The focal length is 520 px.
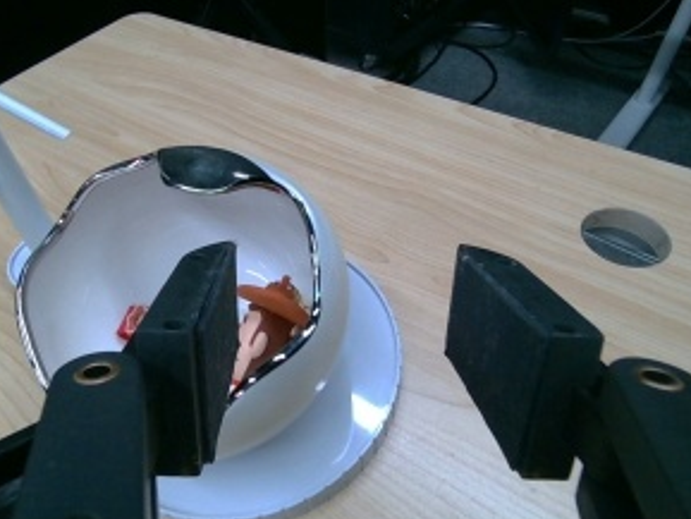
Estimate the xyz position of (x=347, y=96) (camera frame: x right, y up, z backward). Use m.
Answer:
(0.001, 0.137, -0.441)

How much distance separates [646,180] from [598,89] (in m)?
1.40

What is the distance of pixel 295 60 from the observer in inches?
19.07

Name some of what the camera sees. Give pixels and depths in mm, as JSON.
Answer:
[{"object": "shell", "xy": [106, 252], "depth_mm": 241}]

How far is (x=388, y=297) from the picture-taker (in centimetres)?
30.3

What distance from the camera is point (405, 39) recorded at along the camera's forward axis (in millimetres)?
1570

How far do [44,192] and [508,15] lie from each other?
1.84 meters

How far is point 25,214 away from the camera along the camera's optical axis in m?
0.28

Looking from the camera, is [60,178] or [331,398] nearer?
[331,398]

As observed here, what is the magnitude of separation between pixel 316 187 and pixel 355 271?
92mm

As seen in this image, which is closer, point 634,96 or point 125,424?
point 125,424

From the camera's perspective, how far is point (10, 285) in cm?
31.5

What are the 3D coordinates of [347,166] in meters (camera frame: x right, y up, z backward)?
(0.001, 0.068, -0.382)

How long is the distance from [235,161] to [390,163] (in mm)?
197

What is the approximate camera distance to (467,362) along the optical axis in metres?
0.10

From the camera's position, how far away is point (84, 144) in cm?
41.2

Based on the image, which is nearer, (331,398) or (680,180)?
(331,398)

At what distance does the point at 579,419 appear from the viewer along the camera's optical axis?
75mm
